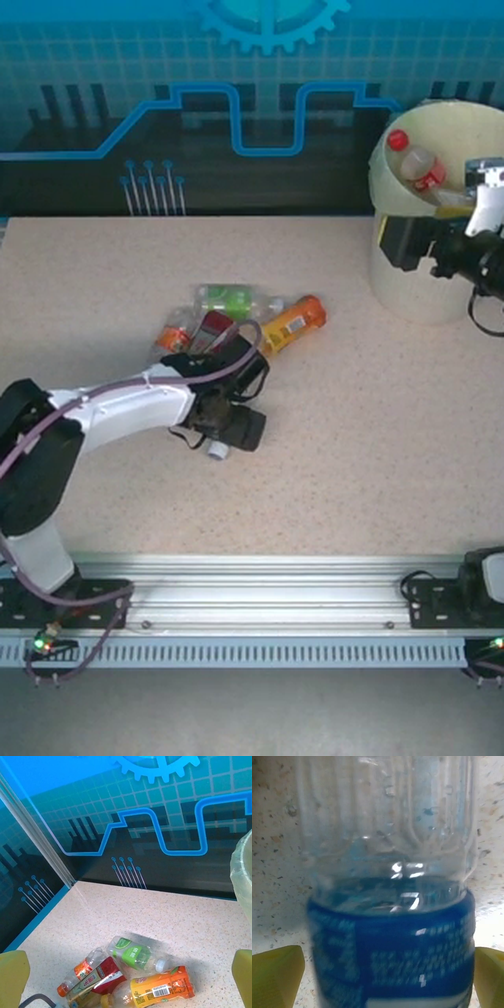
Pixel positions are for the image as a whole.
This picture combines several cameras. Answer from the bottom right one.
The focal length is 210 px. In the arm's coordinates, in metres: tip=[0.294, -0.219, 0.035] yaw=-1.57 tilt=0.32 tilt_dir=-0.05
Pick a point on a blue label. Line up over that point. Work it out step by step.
Blue label: pixel (391, 955)
Going straight down, the gripper lands at: (386, 956)
Error right in the image ≈ 0.001 m
Error up in the image ≈ 0.011 m
Image right, in the arm's axes = (cos(yaw), sin(yaw)) = (cos(-1.57), sin(-1.57)) = (0.001, -1.000)
Image up, in the arm's axes = (-sin(yaw), cos(yaw)) = (1.000, 0.001)
Move = error right · image right + error up · image up = 0.001 · (0.001, -1.000) + 0.011 · (1.000, 0.001) = (0.011, -0.001) m
New position = tip + move = (0.294, -0.219) + (0.011, -0.001) = (0.305, -0.220) m
Distance to move = √(0.011² + (-0.001)²) = 0.011 m
Lined up to begin with (within 0.02 m)? 0.011 < 0.02, so yes
